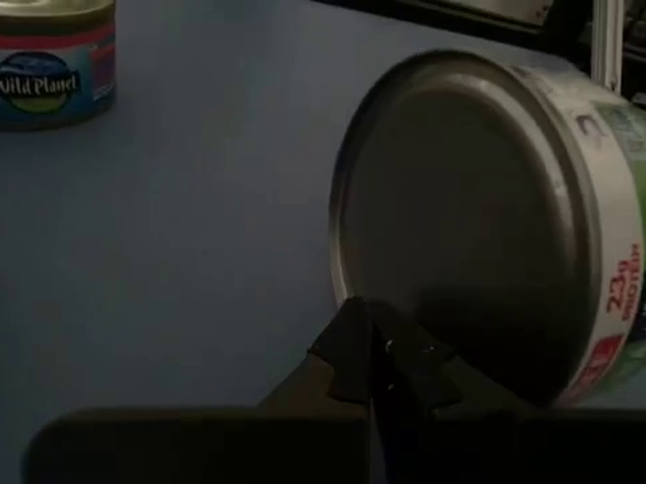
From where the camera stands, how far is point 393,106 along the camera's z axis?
106mm

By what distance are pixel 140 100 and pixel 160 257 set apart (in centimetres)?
10.6

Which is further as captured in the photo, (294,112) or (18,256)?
(294,112)

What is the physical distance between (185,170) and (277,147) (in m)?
0.047

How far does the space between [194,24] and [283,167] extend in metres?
0.173

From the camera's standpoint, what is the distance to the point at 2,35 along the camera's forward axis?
0.148 meters

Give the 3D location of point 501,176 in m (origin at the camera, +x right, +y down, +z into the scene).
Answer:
(0.034, -0.012, 0.081)

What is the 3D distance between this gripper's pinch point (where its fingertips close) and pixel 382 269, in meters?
0.015

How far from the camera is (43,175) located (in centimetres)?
15.4

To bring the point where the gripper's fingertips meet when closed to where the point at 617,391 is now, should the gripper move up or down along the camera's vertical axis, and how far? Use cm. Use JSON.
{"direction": "down", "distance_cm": 2.9}

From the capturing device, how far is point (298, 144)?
20.9 cm

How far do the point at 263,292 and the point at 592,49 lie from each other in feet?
1.589

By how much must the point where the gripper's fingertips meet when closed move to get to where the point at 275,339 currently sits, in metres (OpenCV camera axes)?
(-0.026, 0.008, 0.016)

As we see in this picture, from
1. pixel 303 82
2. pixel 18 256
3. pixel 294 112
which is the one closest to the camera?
pixel 18 256

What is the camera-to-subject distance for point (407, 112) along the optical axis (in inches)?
4.03

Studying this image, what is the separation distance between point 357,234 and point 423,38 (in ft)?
1.158

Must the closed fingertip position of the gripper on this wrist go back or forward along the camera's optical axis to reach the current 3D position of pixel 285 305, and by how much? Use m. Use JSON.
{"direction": "forward", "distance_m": 0.025}

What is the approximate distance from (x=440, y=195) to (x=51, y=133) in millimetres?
157

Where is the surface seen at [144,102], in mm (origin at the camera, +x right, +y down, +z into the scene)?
(-84, -66, 207)

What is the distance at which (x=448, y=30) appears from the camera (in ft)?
1.517

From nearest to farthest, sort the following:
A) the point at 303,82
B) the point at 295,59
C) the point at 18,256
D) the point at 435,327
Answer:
the point at 435,327, the point at 18,256, the point at 303,82, the point at 295,59

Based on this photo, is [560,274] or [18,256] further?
[18,256]

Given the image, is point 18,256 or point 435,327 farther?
point 18,256

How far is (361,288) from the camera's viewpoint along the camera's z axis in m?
0.126

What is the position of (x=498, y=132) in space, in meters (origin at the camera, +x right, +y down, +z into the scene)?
(0.033, -0.020, 0.080)

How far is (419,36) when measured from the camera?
41.1 centimetres

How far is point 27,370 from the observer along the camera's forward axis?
0.103 metres
